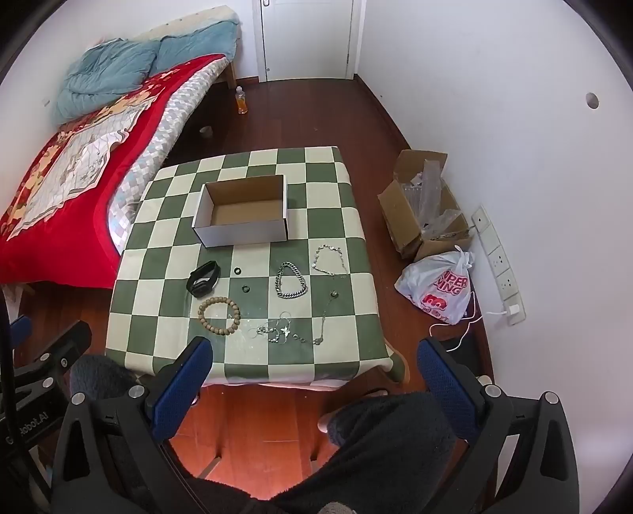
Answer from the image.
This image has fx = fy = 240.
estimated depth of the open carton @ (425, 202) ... 955 millimetres
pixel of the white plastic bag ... (439, 287)
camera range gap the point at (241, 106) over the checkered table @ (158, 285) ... 1049 millimetres
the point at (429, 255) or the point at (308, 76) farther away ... the point at (308, 76)
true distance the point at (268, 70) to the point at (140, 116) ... 1677 millimetres
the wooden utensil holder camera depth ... no wooden utensil holder in this image
